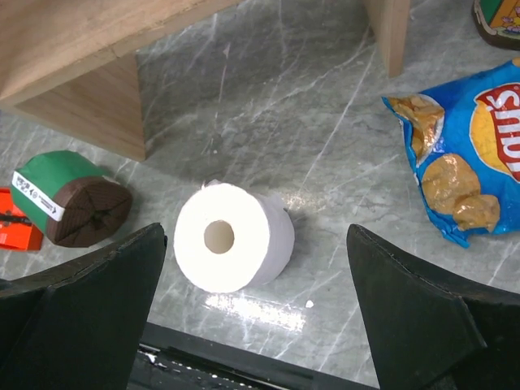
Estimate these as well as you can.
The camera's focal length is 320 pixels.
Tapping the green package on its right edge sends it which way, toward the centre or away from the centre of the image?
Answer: Away from the centre.
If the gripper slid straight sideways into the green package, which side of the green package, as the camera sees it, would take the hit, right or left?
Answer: Right.
